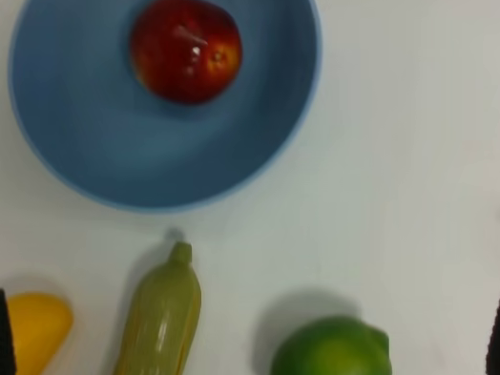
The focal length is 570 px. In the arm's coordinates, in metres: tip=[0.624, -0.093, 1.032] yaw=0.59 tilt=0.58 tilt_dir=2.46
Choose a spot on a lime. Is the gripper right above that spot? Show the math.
Lime: pixel (330, 369)
Where the gripper would land: (323, 297)
Gap right in the picture ≈ 0.005 m
Gap up in the picture ≈ -0.041 m
Picture right, in the arm's axes = (cos(yaw), sin(yaw)) = (cos(0.59), sin(0.59)) = (0.831, 0.556)
Picture up, in the arm's axes = (-sin(yaw), cos(yaw)) = (-0.556, 0.831)
Move = gap right × picture right + gap up × picture up = 0.005 × (0.831, 0.556) + (-0.041) × (-0.556, 0.831) = (0.027, -0.031) m
Target = tip + move = (0.624, -0.093) + (0.027, -0.031) = (0.651, -0.124) m
Length of the move = √(0.027² + (-0.031)²) = 0.041 m
Lined up (within 0.02 m)? 0.041 ≥ 0.02, so no
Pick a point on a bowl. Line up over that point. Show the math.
Bowl: pixel (134, 150)
Where the gripper would land: (323, 297)
Gap right in the picture ≈ -0.136 m
Gap up in the picture ≈ 0.110 m
Picture right, in the arm's axes = (cos(yaw), sin(yaw)) = (cos(0.59), sin(0.59)) = (0.831, 0.556)
Picture up, in the arm's axes = (-sin(yaw), cos(yaw)) = (-0.556, 0.831)
Move = gap right × picture right + gap up × picture up = -0.136 × (0.831, 0.556) + 0.110 × (-0.556, 0.831) = (-0.174, 0.016) m
Target = tip + move = (0.624, -0.093) + (-0.174, 0.016) = (0.450, -0.077) m
Length of the move = √((-0.174)² + 0.016²) = 0.175 m
Lined up to begin with (within 0.02 m)? 0.175 ≥ 0.02, so no
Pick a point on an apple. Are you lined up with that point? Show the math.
Apple: pixel (186, 48)
Where the gripper would land: (323, 297)
Gap right in the picture ≈ -0.080 m
Gap up in the picture ≈ 0.162 m
Picture right, in the arm's axes = (cos(yaw), sin(yaw)) = (cos(0.59), sin(0.59)) = (0.831, 0.556)
Picture up, in the arm's axes = (-sin(yaw), cos(yaw)) = (-0.556, 0.831)
Move = gap right × picture right + gap up × picture up = -0.080 × (0.831, 0.556) + 0.162 × (-0.556, 0.831) = (-0.157, 0.090) m
Target = tip + move = (0.624, -0.093) + (-0.157, 0.090) = (0.467, -0.003) m
Length of the move = √((-0.157)² + 0.090²) = 0.181 m
Lined up (within 0.02 m)? 0.181 ≥ 0.02, so no
